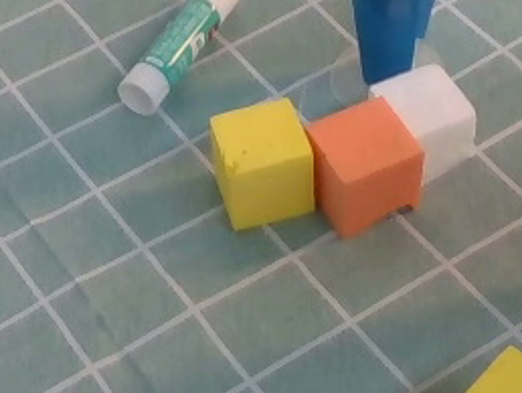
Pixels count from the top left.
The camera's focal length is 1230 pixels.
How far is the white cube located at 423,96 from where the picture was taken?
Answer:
Estimated at 51.1 cm.
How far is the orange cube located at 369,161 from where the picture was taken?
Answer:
Estimated at 48.5 cm.
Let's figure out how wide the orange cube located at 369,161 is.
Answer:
4.4 cm or so.
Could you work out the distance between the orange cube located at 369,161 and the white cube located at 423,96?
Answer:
About 4.8 cm apart.
